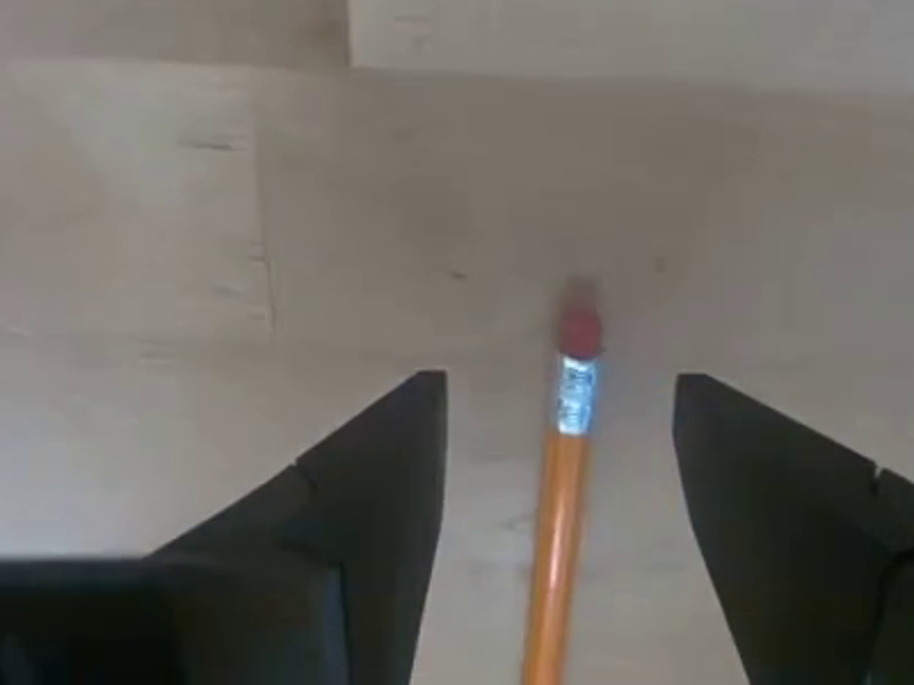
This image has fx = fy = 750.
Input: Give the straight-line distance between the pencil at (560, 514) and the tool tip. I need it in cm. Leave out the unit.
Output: 2.7
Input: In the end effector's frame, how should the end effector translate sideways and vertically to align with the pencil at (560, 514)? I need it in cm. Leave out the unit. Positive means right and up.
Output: [-0.1, -2.6]
